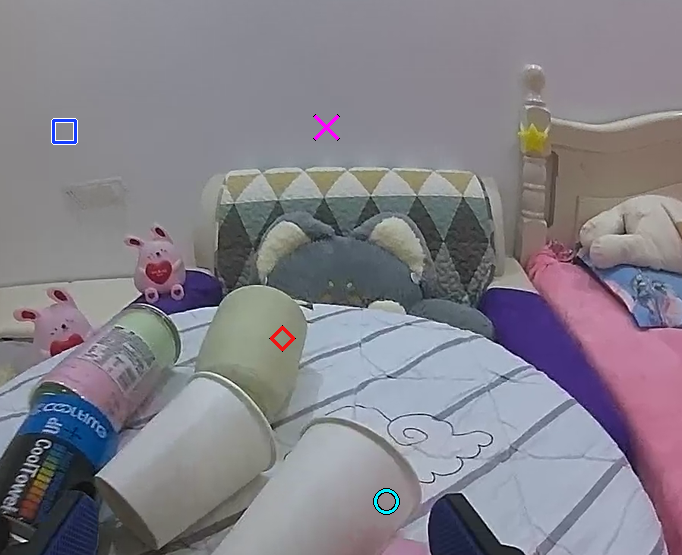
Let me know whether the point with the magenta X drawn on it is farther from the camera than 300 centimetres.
No.

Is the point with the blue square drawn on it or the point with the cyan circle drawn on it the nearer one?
point with the cyan circle drawn on it

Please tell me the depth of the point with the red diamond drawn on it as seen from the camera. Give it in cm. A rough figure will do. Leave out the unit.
33

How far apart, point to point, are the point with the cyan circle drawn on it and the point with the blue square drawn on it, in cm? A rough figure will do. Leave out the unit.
151

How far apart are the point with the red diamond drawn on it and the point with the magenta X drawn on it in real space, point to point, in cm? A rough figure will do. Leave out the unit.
98

